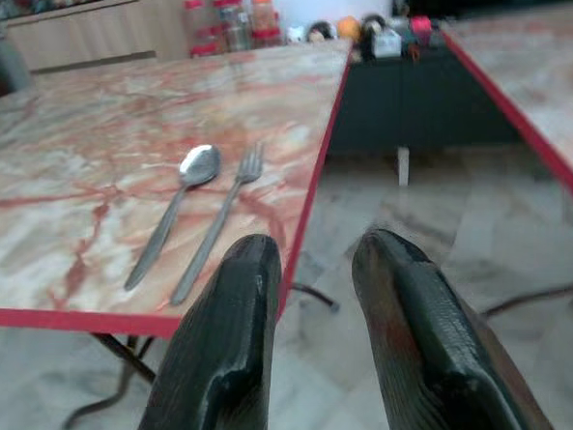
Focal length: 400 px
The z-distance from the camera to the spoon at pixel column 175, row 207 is 31.2 centimeters.
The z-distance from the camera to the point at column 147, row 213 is 31.3 centimeters.
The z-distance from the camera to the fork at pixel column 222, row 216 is 29.2 centimeters.
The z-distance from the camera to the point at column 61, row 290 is 24.6 centimeters.
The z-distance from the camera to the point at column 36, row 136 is 54.3 centimeters.
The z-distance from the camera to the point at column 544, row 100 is 43.5 centimeters.
